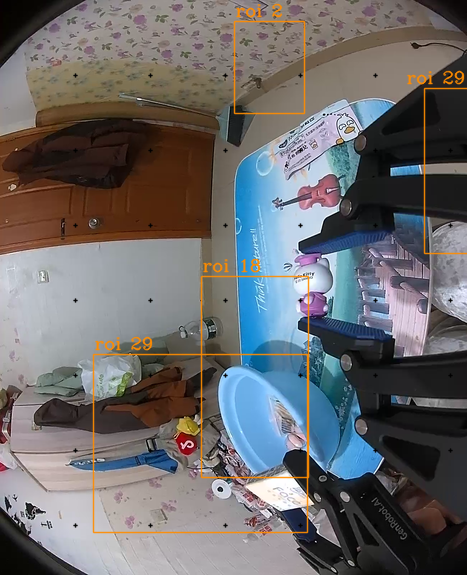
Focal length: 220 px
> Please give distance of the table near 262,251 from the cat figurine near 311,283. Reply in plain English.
Best guess: 28.4 centimeters.
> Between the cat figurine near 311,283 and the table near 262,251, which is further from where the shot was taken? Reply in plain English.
The table, by depth.
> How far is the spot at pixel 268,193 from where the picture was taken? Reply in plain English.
Looks like 36.0 centimeters.
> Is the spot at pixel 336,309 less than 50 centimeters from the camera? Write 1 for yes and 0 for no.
1
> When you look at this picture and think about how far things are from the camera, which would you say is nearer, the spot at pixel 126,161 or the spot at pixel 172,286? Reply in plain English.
The spot at pixel 126,161 is nearer.
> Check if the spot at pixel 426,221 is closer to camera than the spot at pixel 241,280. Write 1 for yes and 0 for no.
1
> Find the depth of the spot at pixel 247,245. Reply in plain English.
Maybe 42.7 centimeters.
